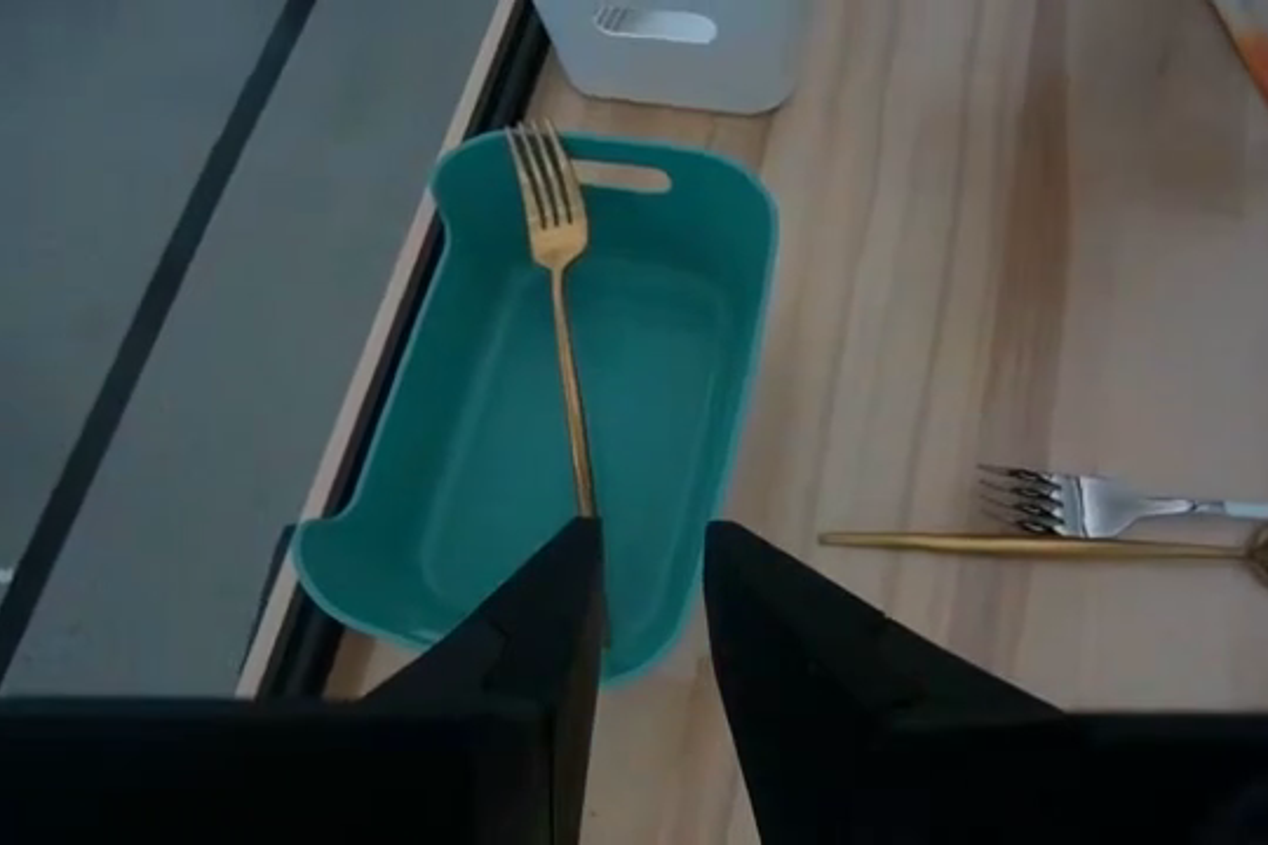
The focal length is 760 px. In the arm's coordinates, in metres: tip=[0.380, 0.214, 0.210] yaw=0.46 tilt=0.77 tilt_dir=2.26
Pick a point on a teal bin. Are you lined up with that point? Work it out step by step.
Teal bin: pixel (686, 280)
Going straight down, the gripper lands at: (739, 681)
Gap right in the image: about -0.010 m
Gap up in the image: about 0.175 m
Image right, in the arm's axes = (cos(yaw), sin(yaw)) = (cos(0.46), sin(0.46)) = (0.896, 0.444)
Image up, in the arm's axes = (-sin(yaw), cos(yaw)) = (-0.444, 0.896)
Move = gap right * image right + gap up * image up = -0.010 * (0.896, 0.444) + 0.175 * (-0.444, 0.896) = (-0.087, 0.152) m
Target = tip + move = (0.380, 0.214) + (-0.087, 0.152) = (0.293, 0.366) m
Length of the move = sqrt((-0.087)^2 + 0.152^2) = 0.175 m
Lined up (within 0.02 m)? 0.175 >= 0.02, so no
